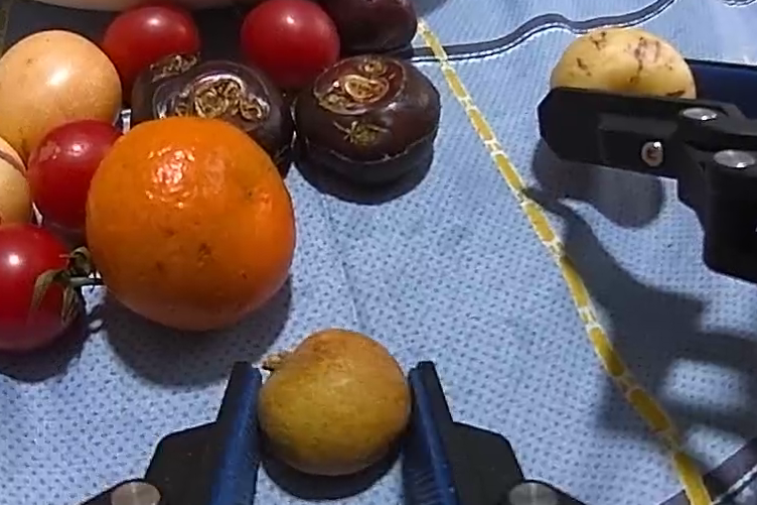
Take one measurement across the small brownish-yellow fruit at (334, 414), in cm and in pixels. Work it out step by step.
True span ~ 2.8 cm
Endpoints: (334, 329), (334, 477)
Span in pixels = 477 - 329 = 148 px
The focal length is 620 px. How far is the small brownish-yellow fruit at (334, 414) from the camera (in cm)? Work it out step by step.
Depth = focal length * true span / span in pixels = 620 * 2.8 / 148 = 11.7 cm
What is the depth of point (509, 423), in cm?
12.7
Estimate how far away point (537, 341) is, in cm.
14.0
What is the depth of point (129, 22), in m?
0.175
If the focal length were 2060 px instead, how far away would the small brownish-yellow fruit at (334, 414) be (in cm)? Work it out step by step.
Depth = focal length * true span / span in pixels = 2060 * 2.8 / 148 = 39.0 cm
